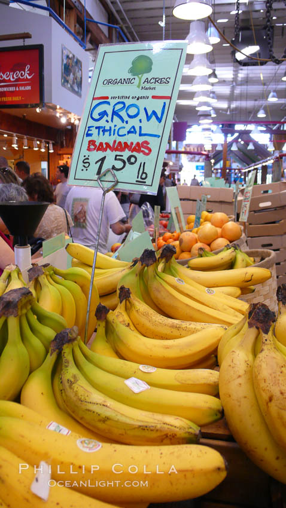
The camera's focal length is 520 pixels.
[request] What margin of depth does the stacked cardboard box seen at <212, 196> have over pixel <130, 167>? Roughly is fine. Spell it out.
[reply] Sixty-nine inches
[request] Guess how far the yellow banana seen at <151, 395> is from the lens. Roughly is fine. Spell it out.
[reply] Twenty-seven inches
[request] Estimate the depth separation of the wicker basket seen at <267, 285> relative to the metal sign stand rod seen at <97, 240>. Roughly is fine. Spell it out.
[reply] Twelve inches
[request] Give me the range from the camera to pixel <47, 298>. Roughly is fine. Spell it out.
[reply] Thirty-two inches
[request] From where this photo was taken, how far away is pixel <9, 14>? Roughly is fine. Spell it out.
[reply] One hundred fourteen inches
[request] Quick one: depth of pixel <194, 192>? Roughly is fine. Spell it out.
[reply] One hundred four inches
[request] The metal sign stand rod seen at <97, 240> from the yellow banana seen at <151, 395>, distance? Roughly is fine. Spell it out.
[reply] Eleven inches
